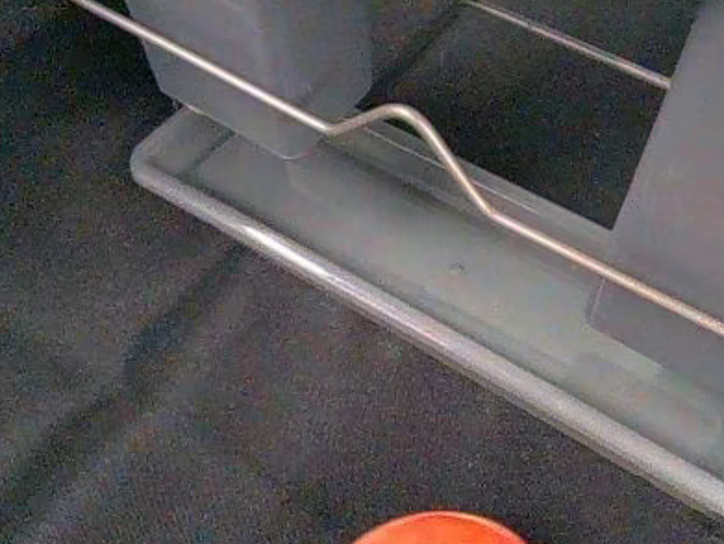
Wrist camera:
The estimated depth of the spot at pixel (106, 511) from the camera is 215 millimeters.
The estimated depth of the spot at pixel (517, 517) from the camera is 208 millimeters.
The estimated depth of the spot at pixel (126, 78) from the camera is 311 millimeters.
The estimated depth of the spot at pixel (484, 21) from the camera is 327 millimeters.
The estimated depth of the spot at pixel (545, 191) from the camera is 272 millimeters.
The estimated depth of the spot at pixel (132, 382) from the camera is 236 millimeters.
